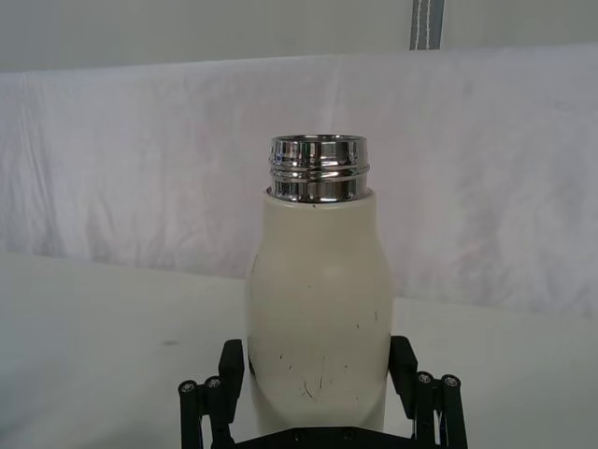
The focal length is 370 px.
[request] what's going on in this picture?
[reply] a black gripper is around a cream bottle with a shiny metal neck, with a white surface and pale cloth behind it.
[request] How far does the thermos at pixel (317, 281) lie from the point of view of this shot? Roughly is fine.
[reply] Close to 0.13 metres.
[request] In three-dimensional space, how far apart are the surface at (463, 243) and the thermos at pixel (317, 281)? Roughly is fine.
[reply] Roughly 0.43 metres in a straight line.
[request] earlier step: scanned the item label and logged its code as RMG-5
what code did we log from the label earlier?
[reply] it was RMG-5
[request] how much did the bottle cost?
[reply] can't tell the price from a photo.
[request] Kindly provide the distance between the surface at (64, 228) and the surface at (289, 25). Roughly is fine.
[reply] That's roughly 0.58 metres.
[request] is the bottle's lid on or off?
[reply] it's off
